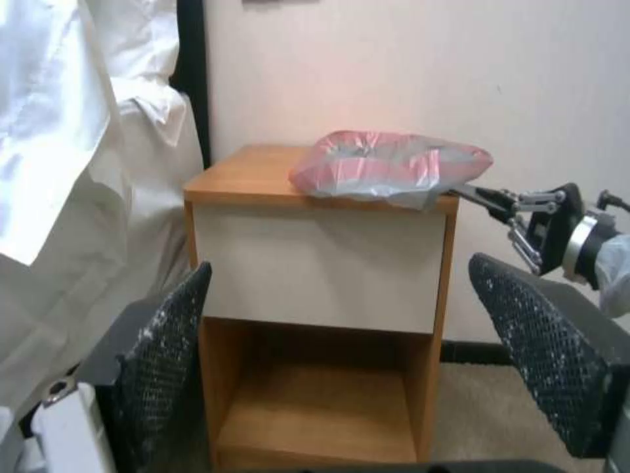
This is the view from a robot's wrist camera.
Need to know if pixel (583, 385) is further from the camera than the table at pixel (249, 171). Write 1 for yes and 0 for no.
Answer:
0
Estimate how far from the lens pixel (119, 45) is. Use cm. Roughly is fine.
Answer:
57 centimeters
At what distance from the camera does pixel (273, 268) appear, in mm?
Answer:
503 millimeters
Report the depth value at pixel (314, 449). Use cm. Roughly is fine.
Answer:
61 centimeters
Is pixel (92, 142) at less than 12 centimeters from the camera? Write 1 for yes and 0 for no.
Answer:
0
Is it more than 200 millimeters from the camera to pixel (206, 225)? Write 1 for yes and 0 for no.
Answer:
1
